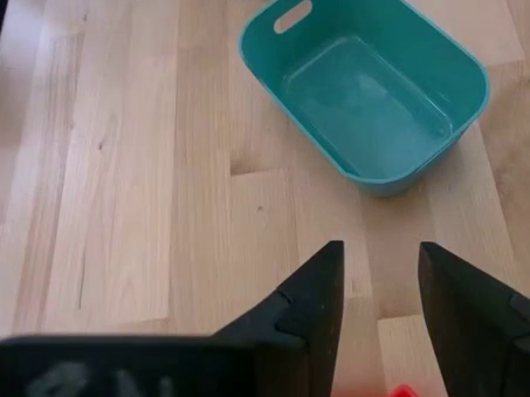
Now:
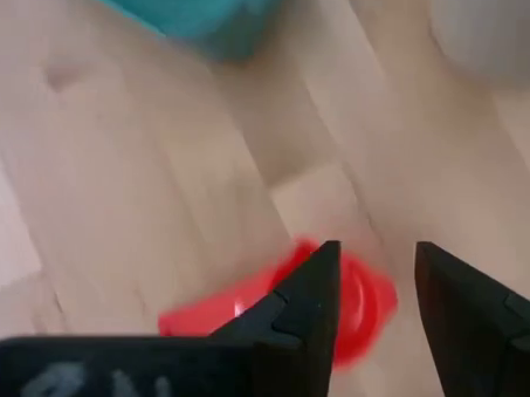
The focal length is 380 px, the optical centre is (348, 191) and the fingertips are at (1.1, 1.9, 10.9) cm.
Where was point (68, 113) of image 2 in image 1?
[235, 196]
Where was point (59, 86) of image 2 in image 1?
[235, 171]
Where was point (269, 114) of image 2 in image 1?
[397, 249]
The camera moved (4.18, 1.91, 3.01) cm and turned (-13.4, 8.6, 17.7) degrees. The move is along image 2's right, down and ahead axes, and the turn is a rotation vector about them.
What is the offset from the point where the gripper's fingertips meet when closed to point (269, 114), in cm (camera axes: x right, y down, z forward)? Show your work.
Match in image 1: (397, 249)
Lens distortion: small
Without the rotation = (397, 249) rotated by (13.4, -8.6, -17.7) degrees = (342, 152)
Parallax in x = 342 − 269 = 73 px
Pixels from centre = 342 − 348 = -6 px
Depth = (focal length × move right − pixels from centre × move ahead) ÷ parallax = (380 × 4.18 − (-6) × 3.01) ÷ 73 = (1588.4 − (-18.06)) ÷ 73 = 1606.46 ÷ 73 = 22.0 cm
Right of the camera = (x − centre x) × depth ÷ focal length = (269 − 348) × 22.0 ÷ 380 = -4.6 cm
Down from the camera = (y − centre y) × depth ÷ focal length = (114 − 191) × 22.0 ÷ 380 = -4.5 cm
Offset = (right, down, depth) − fingertips = (-4.6, -4.5, 22.0) − (1.1, 1.9, 10.9) = (-5.7, -6.4, 11.1) cm
Between the fingers? no
